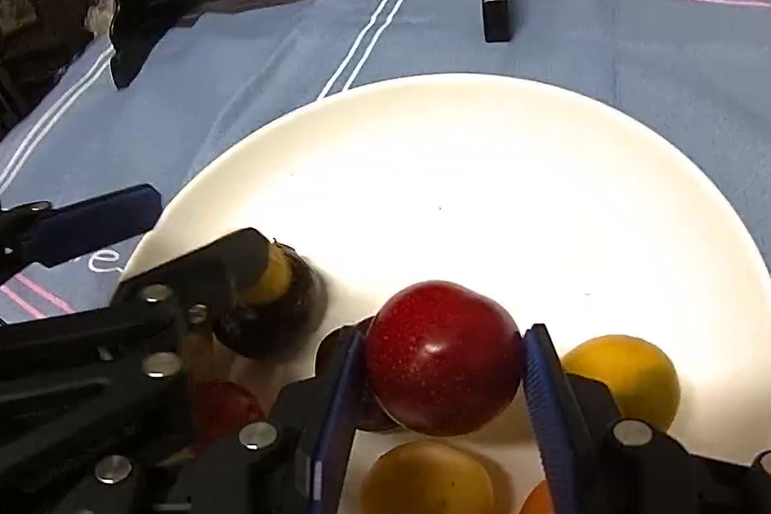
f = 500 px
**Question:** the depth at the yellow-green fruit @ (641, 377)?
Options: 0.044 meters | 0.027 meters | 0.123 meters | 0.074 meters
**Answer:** 0.123 meters

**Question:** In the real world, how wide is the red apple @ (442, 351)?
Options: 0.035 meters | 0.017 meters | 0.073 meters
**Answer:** 0.035 meters

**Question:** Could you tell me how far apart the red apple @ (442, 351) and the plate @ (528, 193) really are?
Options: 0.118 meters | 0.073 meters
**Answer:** 0.118 meters

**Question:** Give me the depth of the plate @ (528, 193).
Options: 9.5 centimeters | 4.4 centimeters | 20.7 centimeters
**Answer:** 20.7 centimeters

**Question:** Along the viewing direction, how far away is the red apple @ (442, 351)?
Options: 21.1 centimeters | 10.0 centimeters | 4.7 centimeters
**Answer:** 10.0 centimeters

